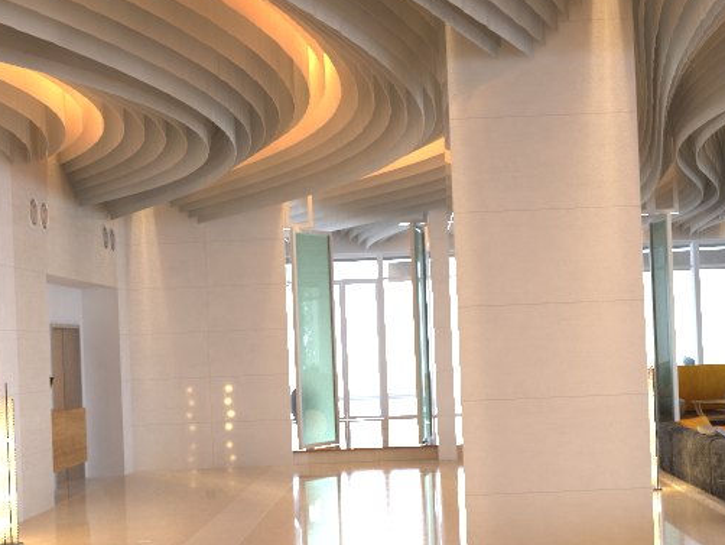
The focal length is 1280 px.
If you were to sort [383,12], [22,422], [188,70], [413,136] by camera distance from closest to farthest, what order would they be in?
[383,12] < [188,70] < [413,136] < [22,422]

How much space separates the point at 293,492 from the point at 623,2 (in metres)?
7.94

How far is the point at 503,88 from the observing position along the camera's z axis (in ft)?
28.1

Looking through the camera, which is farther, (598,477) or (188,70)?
(188,70)

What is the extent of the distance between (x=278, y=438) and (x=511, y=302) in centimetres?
1034

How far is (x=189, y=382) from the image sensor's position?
1842 centimetres

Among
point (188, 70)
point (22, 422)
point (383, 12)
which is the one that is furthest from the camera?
point (22, 422)

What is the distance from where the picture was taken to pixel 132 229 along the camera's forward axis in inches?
732

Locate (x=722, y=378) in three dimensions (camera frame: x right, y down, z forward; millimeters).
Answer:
(6390, 1869, 22407)

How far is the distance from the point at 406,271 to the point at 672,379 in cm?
844

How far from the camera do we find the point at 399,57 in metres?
8.74

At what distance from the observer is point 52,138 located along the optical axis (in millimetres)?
14493

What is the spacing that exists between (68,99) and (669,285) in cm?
884

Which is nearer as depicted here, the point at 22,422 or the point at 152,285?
the point at 22,422

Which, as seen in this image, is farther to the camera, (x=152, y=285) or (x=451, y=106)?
(x=152, y=285)

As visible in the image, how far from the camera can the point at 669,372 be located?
1846cm

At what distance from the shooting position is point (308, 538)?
11033 mm

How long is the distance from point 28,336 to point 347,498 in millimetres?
3814

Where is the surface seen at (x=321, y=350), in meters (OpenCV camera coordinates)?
(-0.61, 1.16, 18.97)

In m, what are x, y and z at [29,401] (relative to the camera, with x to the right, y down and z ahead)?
(-3.50, 1.36, 13.61)

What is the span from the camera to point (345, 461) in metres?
18.3

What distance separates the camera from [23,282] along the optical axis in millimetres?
13638

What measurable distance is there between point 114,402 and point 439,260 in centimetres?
494
